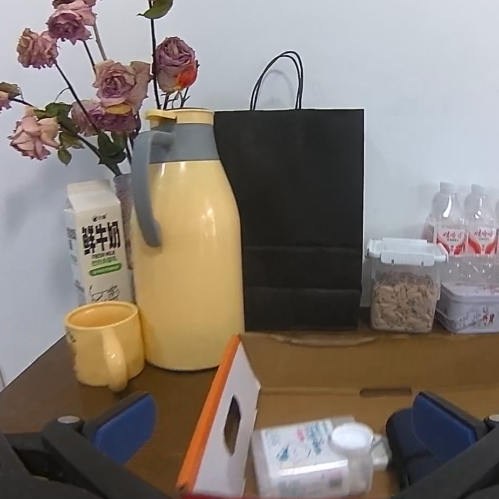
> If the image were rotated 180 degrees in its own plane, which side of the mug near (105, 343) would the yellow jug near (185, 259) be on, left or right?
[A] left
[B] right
[A]
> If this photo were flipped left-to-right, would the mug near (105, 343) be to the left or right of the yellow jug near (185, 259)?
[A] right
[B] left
[A]
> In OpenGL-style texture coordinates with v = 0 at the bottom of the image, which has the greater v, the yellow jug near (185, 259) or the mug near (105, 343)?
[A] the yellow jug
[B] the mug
[A]
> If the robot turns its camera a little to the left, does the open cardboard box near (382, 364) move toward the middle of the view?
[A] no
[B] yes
[A]
